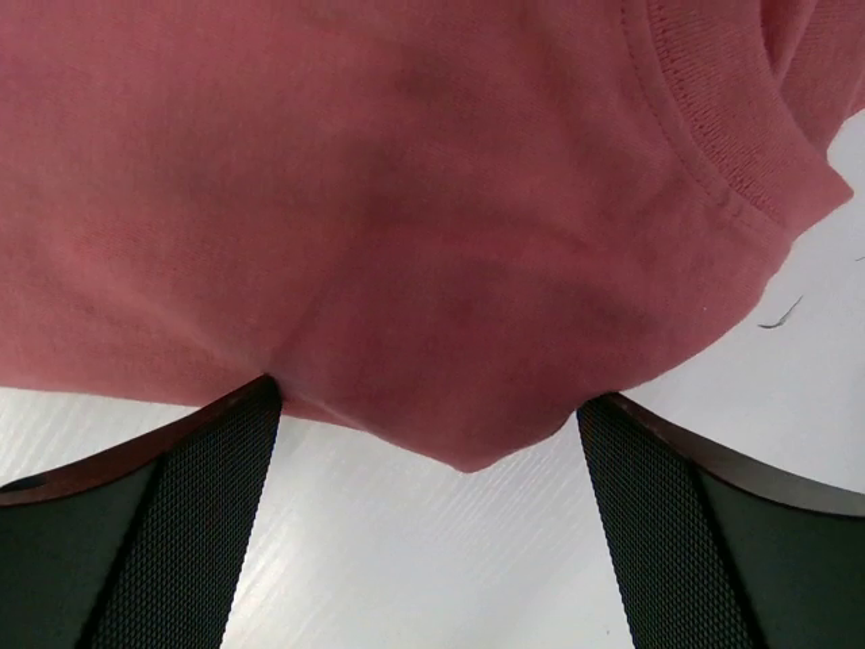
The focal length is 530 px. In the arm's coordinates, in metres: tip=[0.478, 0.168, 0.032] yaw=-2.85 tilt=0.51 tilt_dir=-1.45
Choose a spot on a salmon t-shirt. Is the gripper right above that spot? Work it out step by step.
Salmon t-shirt: pixel (466, 217)
Going straight down, the gripper lands at: (424, 388)
Error right in the image ≈ 0.010 m
Error up in the image ≈ 0.048 m
Image right, in the arm's axes = (cos(yaw), sin(yaw)) = (cos(-2.85), sin(-2.85)) = (-0.958, -0.287)
Image up, in the arm's axes = (-sin(yaw), cos(yaw)) = (0.287, -0.958)
Move = error right × image right + error up × image up = 0.010 × (-0.958, -0.287) + 0.048 × (0.287, -0.958) = (0.004, -0.049) m
Goal = tip + move = (0.478, 0.168) + (0.004, -0.049) = (0.482, 0.119) m
Distance to move = √(0.004² + (-0.049)²) = 0.049 m
Lined up (within 0.02 m)? 0.049 ≥ 0.02, so no
